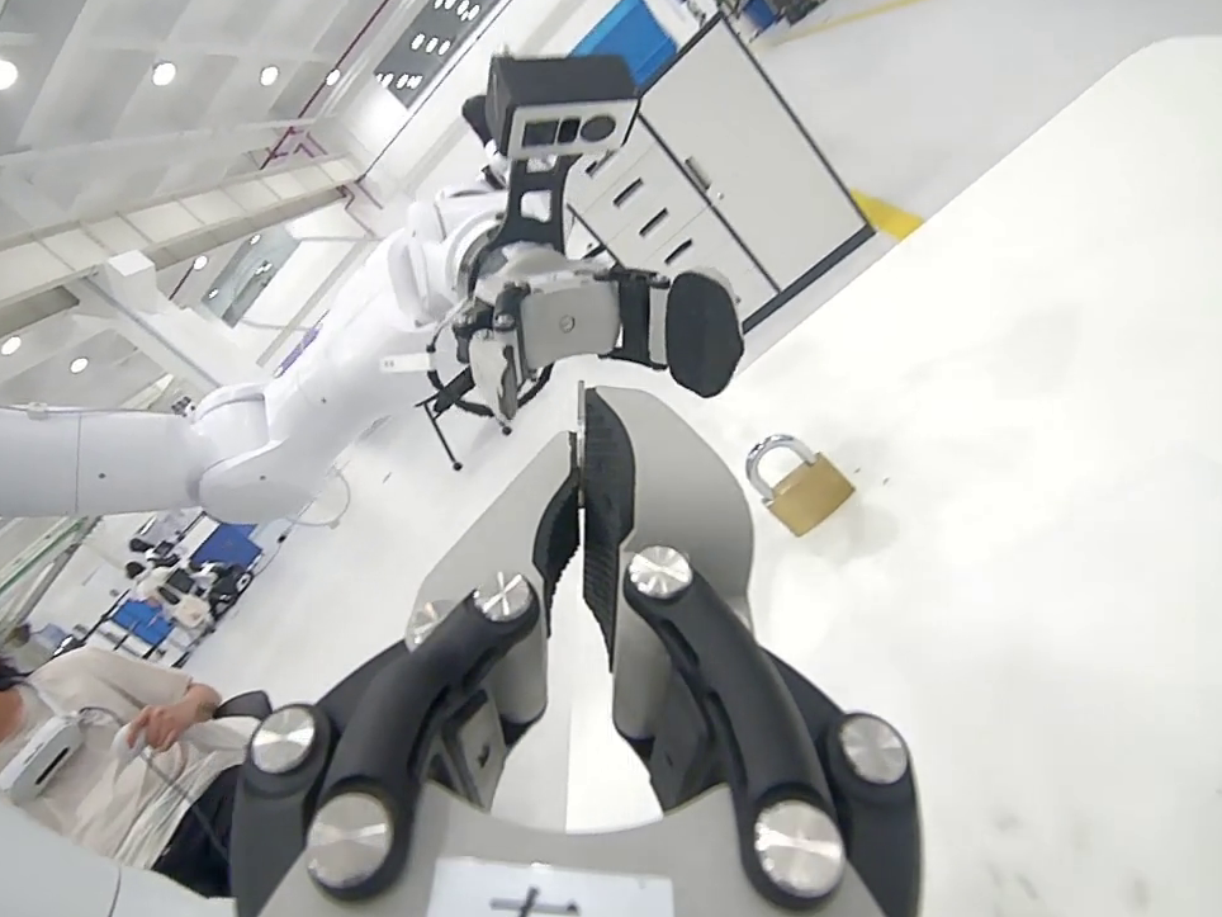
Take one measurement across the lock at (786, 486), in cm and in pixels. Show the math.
True size ≈ 4.5 cm
Endpoints: (766, 507), (821, 452)
Size in the image = √((821 − 766)² + (507 − 452)²) = 78 px
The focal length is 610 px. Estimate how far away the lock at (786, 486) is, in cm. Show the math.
Distance = focal length × true size / size in the image = 610 × 4.5 / 78 = 35.2 cm
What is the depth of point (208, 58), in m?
4.497
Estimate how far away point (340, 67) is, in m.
5.776
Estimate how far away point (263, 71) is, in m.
5.181
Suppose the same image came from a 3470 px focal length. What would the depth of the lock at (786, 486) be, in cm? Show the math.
Distance = focal length × true size / size in the image = 3470 × 4.5 / 78 = 200.2 cm
